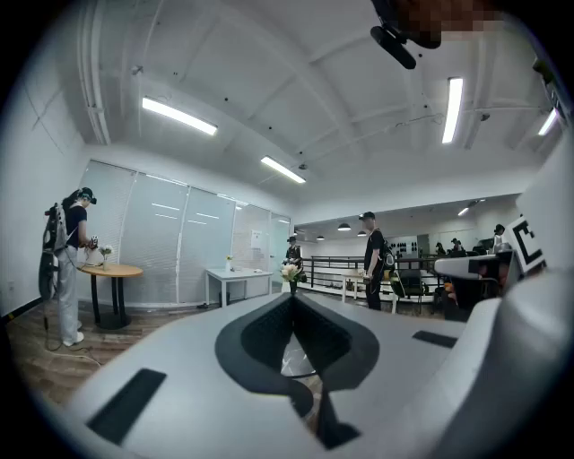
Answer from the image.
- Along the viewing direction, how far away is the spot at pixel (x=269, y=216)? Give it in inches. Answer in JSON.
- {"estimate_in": 156.0}
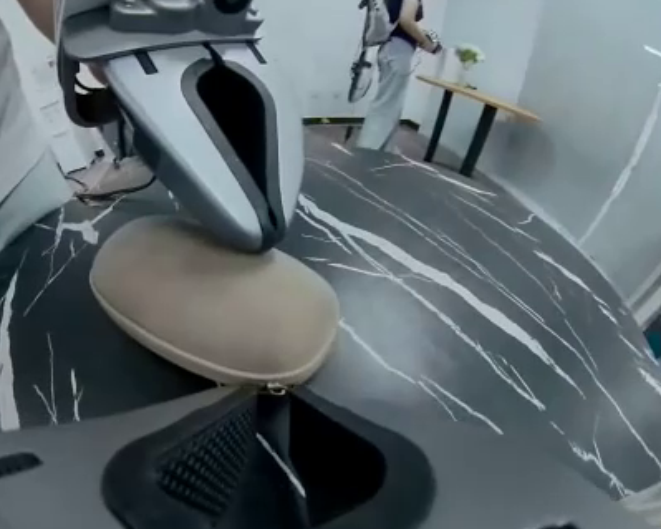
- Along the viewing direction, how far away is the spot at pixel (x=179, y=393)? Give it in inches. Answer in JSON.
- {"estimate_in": 4.5}
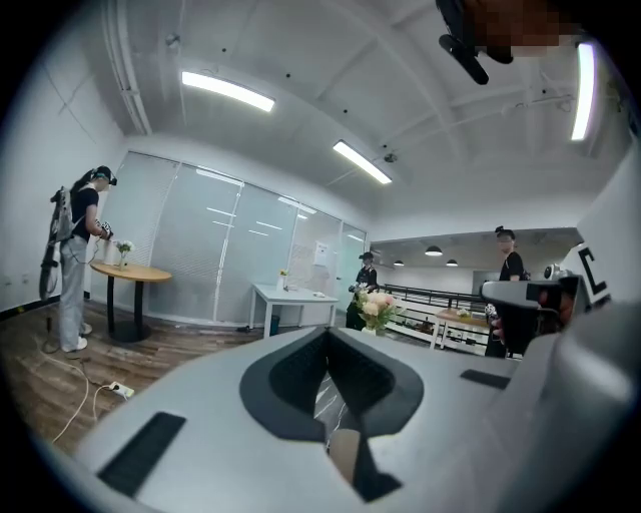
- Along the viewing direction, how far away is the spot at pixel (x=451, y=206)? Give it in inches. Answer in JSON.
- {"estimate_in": 95.0}
